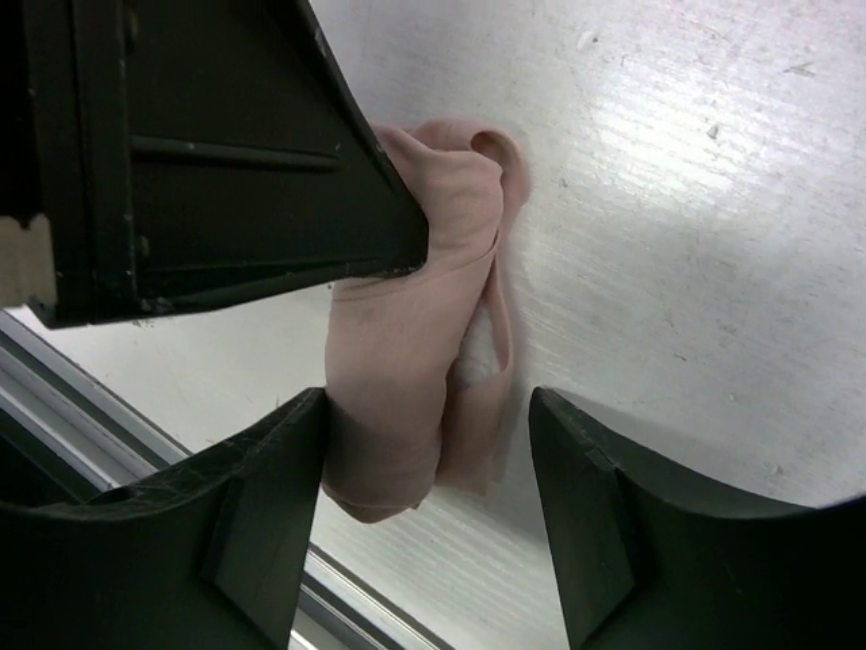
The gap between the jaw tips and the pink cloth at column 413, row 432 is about 1.3 cm.
